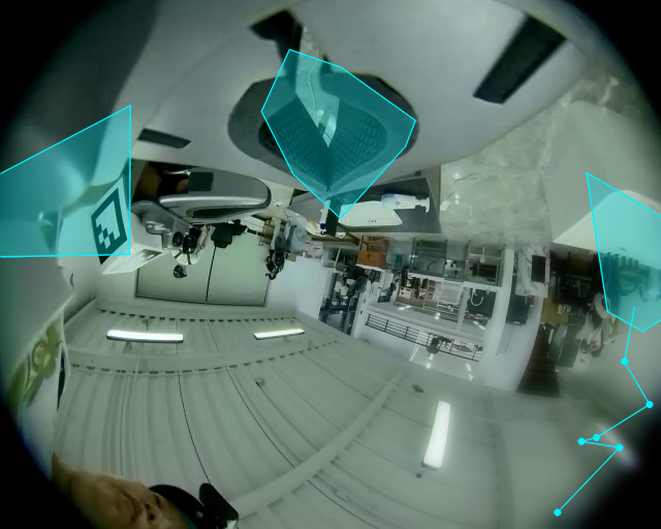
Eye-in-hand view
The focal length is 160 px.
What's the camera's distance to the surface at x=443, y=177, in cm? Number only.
125
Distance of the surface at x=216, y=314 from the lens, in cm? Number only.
384
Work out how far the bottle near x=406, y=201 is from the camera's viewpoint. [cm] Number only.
54
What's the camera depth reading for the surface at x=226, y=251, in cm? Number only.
408
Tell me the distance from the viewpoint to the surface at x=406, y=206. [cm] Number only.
55
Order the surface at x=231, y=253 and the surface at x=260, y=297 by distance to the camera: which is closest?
surface at x=231, y=253
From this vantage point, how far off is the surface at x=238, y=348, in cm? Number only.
280
